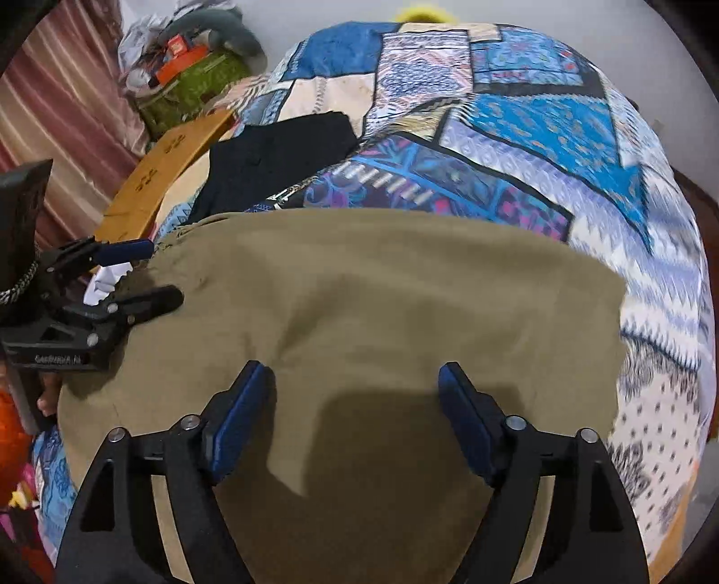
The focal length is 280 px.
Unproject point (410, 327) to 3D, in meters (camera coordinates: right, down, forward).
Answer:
(0.027, 0.013, 0.127)

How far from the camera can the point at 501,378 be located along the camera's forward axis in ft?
0.374

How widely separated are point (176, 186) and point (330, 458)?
19.07 inches

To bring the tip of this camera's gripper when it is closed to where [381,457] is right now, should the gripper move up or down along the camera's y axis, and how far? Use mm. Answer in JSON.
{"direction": "down", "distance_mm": 26}

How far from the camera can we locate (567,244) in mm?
163

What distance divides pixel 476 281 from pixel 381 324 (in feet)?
0.194

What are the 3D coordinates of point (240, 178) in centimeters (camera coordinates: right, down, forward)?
(-15.8, -17.1, 34.8)

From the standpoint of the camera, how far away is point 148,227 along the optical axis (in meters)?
0.427

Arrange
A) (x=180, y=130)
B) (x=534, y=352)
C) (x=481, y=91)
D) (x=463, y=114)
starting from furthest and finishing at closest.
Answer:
1. (x=180, y=130)
2. (x=481, y=91)
3. (x=463, y=114)
4. (x=534, y=352)

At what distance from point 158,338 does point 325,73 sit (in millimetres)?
522

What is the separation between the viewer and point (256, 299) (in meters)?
0.137

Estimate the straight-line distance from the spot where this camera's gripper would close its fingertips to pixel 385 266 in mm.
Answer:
58

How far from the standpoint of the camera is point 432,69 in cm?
34.2

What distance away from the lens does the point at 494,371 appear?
116 mm

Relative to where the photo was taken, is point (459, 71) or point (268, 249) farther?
point (459, 71)

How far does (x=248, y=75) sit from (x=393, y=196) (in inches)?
65.30

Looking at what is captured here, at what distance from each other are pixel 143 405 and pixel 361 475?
11.3 centimetres

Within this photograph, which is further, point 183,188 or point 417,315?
point 183,188

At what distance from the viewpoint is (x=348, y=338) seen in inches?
4.93

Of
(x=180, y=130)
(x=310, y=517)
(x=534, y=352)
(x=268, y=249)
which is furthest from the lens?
(x=180, y=130)

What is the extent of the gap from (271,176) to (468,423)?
352 millimetres

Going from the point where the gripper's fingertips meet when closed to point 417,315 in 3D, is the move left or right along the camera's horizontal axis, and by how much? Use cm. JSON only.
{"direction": "right", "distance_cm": 3.0}

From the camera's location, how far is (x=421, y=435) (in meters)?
0.100

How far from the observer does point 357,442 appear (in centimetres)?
10.0

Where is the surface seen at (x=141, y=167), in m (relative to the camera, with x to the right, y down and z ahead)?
(-0.607, -0.378, 0.564)

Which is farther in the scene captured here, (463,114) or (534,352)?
(463,114)

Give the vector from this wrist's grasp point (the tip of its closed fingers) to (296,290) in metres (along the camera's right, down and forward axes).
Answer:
(-0.028, -0.040, 0.004)
